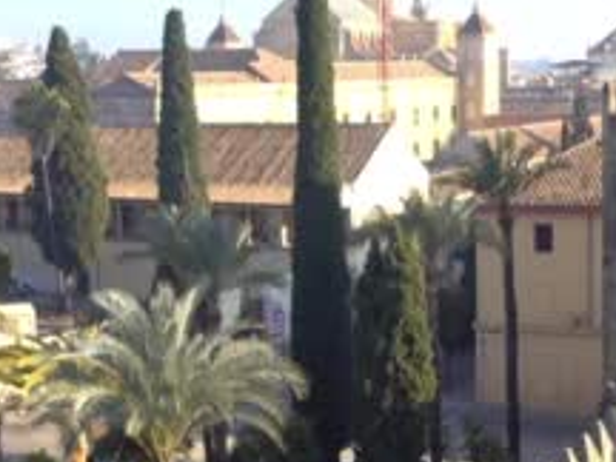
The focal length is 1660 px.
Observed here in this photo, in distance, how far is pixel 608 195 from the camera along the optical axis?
109 ft

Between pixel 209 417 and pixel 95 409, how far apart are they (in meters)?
2.55

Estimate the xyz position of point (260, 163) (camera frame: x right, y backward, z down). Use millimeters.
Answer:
(-1654, -58857, -2357)

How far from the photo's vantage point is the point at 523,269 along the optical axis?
143 ft

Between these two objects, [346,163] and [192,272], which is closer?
[192,272]

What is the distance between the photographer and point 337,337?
3889 cm

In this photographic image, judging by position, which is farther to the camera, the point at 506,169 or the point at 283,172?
the point at 283,172

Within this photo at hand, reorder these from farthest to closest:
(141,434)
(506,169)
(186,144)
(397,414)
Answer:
(186,144) → (506,169) → (397,414) → (141,434)

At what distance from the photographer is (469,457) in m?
36.1

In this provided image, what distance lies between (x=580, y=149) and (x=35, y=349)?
750 inches

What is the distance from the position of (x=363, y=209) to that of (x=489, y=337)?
39.6 feet

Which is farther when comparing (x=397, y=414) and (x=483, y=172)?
(x=483, y=172)

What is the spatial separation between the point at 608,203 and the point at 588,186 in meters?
9.47

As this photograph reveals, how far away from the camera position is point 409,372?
29.9 metres

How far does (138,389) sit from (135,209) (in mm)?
37903

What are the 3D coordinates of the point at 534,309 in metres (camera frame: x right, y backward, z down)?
(5.95, -43.44, 2.06)

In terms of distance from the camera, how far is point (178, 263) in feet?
127

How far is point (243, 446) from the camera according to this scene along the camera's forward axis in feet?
121

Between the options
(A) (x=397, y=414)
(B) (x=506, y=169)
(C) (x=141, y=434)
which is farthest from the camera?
(B) (x=506, y=169)

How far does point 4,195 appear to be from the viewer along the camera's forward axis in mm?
62917

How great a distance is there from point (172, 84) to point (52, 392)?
103ft

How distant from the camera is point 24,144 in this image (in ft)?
216

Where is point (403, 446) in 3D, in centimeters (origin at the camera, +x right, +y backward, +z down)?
(171, -2951, 384)
